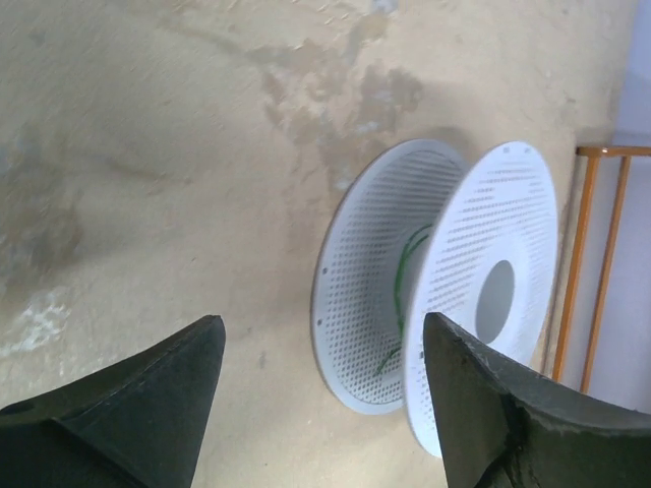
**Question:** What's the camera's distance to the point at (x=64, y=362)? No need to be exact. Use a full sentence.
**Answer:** The distance between the lens and the point at (x=64, y=362) is 165 millimetres.

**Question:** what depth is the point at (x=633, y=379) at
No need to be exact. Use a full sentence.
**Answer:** The depth of the point at (x=633, y=379) is 683 millimetres.

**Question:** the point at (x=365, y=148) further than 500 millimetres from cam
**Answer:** no

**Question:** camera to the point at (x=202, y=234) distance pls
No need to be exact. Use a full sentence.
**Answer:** The camera is separated from the point at (x=202, y=234) by 195 millimetres.

